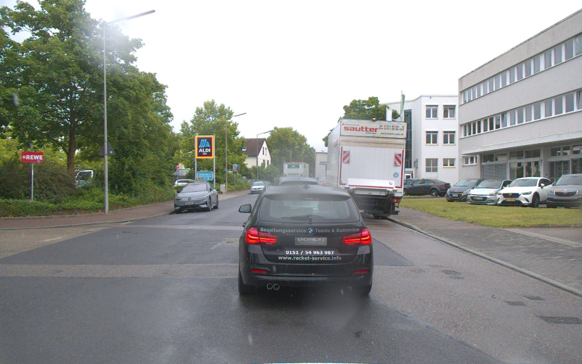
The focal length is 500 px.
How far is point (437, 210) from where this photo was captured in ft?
74.6

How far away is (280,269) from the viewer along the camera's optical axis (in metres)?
5.76

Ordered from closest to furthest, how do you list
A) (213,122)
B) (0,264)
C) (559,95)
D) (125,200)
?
(0,264), (125,200), (559,95), (213,122)

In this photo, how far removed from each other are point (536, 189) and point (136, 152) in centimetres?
2230

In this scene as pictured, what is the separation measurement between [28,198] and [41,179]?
94 cm

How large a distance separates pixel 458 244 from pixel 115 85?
19.2 meters

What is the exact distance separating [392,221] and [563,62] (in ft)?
79.5

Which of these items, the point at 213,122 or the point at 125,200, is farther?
the point at 213,122

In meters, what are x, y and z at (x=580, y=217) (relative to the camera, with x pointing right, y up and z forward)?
(9.33, -1.10, 15.97)

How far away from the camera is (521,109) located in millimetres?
47555

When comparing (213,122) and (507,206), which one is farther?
(213,122)

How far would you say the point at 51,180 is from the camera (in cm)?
2183

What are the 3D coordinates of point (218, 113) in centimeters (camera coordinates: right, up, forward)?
(-991, 887, 6774)

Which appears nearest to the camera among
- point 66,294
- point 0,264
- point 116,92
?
point 66,294

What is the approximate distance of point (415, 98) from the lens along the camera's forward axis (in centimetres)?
7373

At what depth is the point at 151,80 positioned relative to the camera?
83.6 ft

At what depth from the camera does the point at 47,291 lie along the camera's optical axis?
694cm

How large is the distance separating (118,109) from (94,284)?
1826 centimetres

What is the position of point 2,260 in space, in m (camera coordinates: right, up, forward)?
(-5.54, -1.45, 9.60)

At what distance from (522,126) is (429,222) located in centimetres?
2911

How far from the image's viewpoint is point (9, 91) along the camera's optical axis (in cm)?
2041

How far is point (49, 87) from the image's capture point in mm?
23716

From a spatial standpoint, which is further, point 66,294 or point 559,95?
point 559,95
